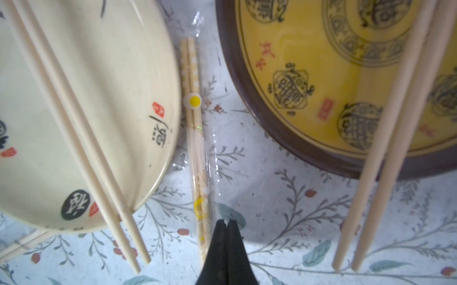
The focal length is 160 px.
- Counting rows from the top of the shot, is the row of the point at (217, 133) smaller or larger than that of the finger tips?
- Smaller.
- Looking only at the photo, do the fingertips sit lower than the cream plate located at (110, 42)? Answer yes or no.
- Yes.
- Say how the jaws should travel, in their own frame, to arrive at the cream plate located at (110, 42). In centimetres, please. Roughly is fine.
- 7 centimetres to the left / 9 centimetres up / 4 centimetres forward.
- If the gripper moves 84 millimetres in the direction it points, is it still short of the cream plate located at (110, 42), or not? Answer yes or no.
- No.
